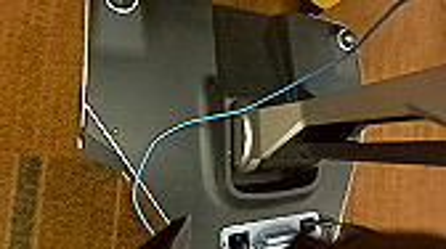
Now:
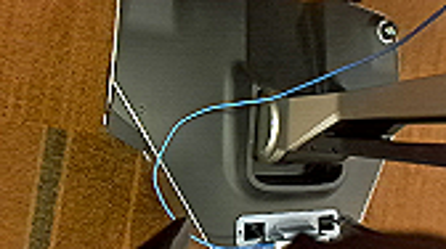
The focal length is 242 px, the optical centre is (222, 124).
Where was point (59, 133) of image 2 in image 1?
[33, 161]
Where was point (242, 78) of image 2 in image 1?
[215, 92]
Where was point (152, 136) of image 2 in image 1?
[129, 155]
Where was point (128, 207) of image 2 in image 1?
[112, 231]
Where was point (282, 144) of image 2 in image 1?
[257, 153]
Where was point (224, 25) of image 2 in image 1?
[193, 42]
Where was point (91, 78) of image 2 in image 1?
[64, 101]
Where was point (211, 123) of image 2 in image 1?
[187, 137]
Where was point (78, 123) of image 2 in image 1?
[52, 148]
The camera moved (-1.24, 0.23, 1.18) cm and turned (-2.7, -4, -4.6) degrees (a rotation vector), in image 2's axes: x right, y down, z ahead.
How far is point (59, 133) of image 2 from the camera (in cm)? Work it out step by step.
Same point in image 1: (33, 161)
Lens distortion: small
Without the rotation = (33, 161) rotated by (2.7, 4, 4.6) degrees = (58, 134)
Shift in x = 58 - 59 = -1 px, too small to triangulate
Depth ~ 60.7 cm
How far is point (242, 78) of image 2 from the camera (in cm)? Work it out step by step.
Same point in image 1: (215, 92)
Lens distortion: small
Without the rotation = (215, 92) rotated by (2.7, 4, 4.6) degrees = (235, 81)
Shift in x = 235 - 242 = -7 px, too small to triangulate
Depth ~ 42.7 cm
